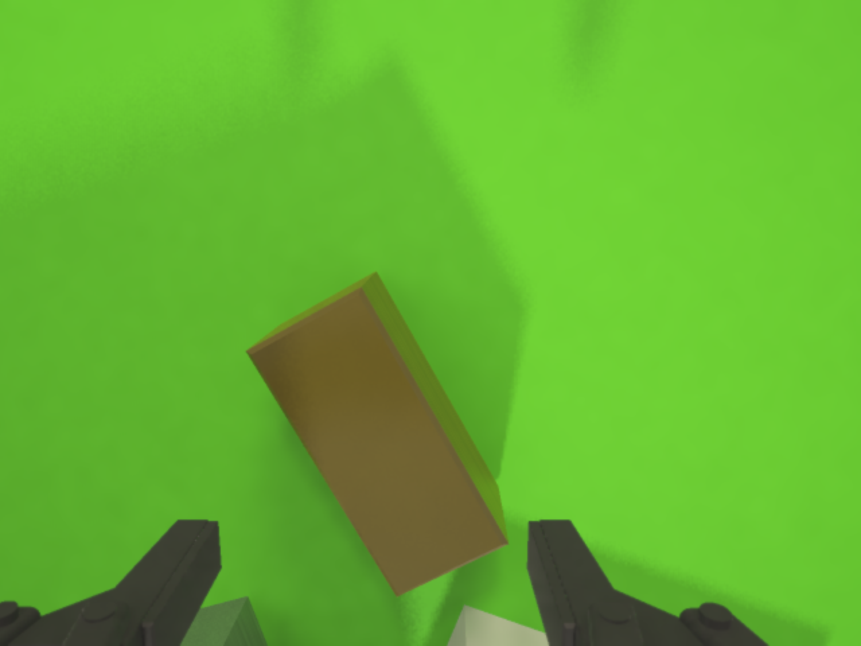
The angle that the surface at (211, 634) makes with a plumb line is 0°.
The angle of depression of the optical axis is 79°.
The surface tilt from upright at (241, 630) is 0°.
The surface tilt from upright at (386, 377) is 90°.
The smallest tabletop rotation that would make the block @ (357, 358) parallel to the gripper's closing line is 61°.
